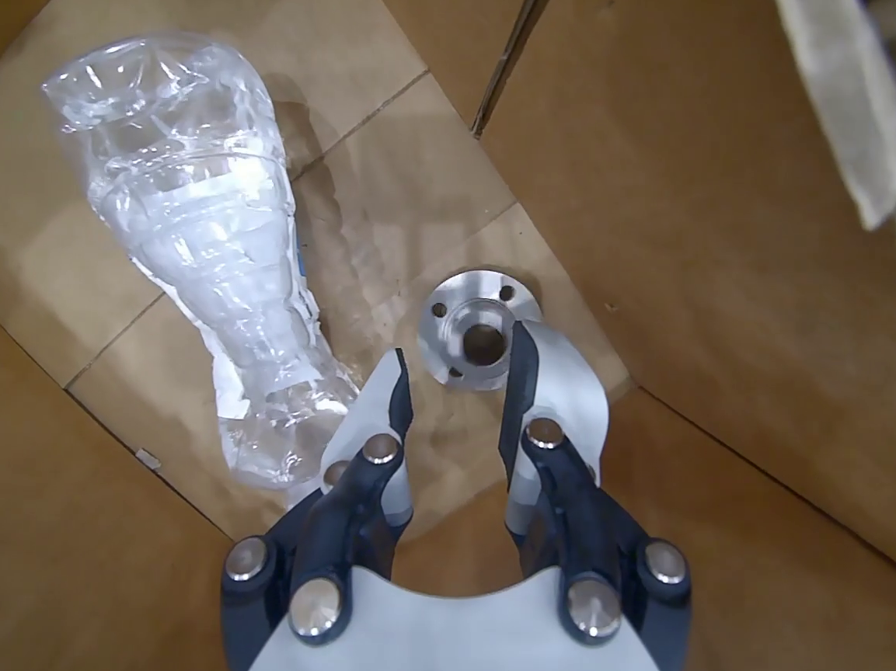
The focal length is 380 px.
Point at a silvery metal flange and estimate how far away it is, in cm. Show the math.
Pixel: (468, 318)
Edge pixels: (441, 383), (504, 274)
Size in the image = √((504 − 441)² + (383 − 274)²) = 126 px
True size ≈ 5.7 cm
Distance = focal length × true size ÷ size in the image = 380 × 5.7 ÷ 126 = 17.2 cm
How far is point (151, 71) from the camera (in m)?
0.093
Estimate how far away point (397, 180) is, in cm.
15.7
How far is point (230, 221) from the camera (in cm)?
10.8
